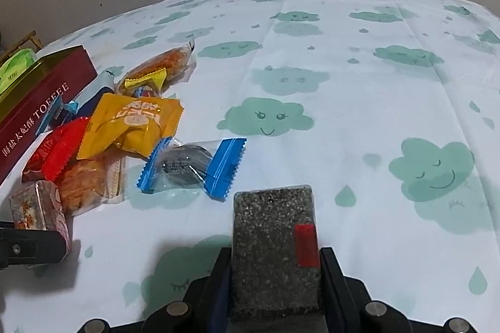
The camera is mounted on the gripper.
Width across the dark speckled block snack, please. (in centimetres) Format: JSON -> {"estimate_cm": 3.3}
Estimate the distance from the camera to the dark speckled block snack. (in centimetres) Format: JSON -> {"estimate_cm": 10.1}
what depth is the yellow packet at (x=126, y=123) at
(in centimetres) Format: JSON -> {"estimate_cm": 17.1}
